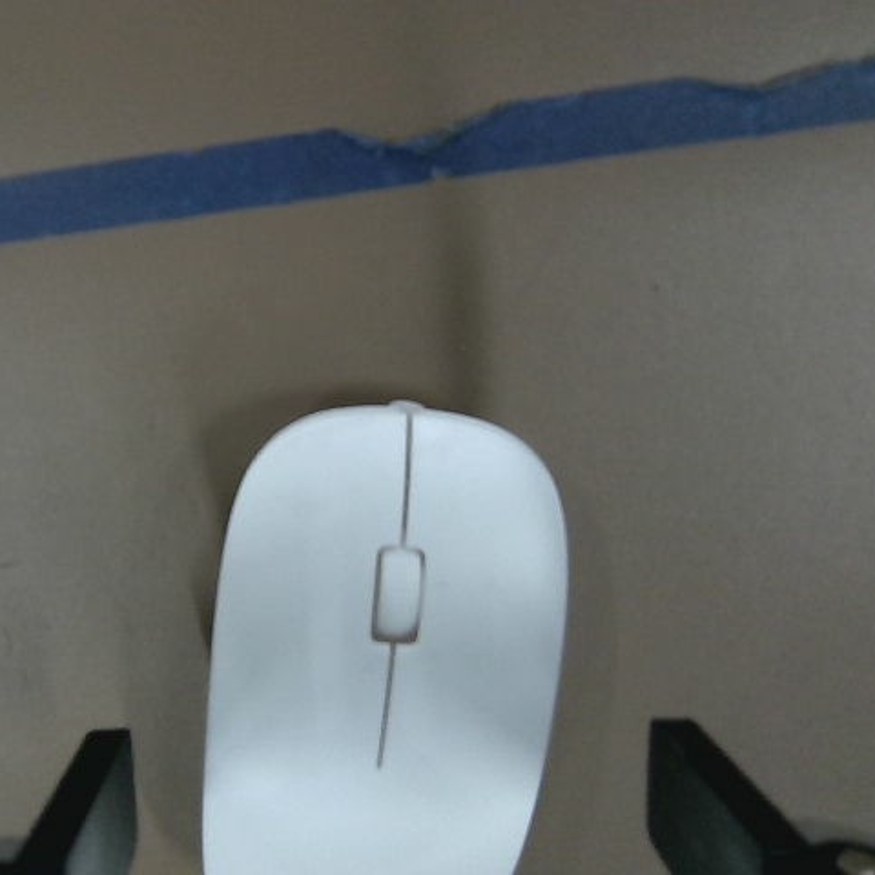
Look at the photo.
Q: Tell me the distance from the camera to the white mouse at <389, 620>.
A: The photo places the white mouse at <389, 620> at a depth of 5.4 inches.
